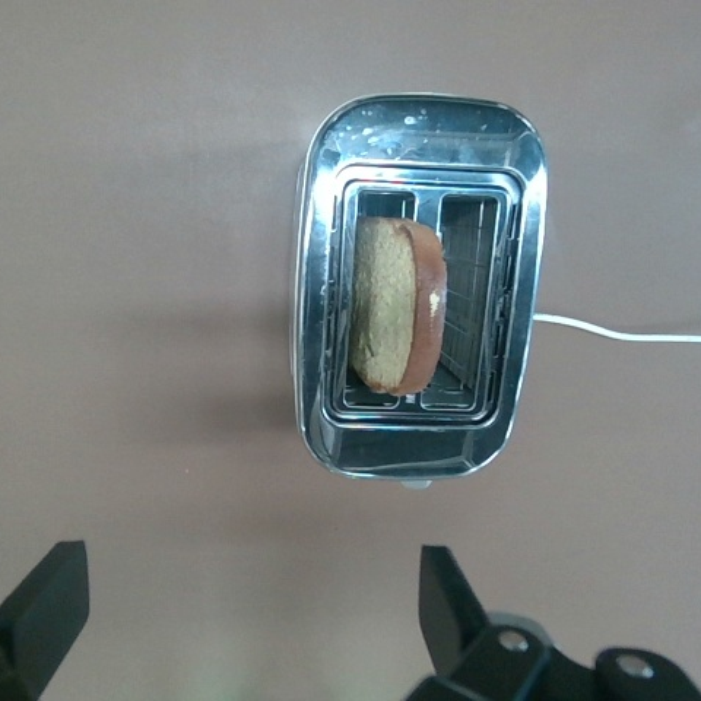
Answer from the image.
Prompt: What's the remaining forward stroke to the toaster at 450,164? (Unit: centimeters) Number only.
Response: 19.4

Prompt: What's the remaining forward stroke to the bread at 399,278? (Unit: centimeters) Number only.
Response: 17.0

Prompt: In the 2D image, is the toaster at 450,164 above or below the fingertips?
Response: above

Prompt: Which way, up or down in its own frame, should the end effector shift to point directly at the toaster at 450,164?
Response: up

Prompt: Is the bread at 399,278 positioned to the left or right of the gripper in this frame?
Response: right

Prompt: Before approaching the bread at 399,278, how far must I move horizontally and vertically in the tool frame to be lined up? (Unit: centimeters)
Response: right: 7.1, up: 8.3

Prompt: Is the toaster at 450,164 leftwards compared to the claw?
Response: no

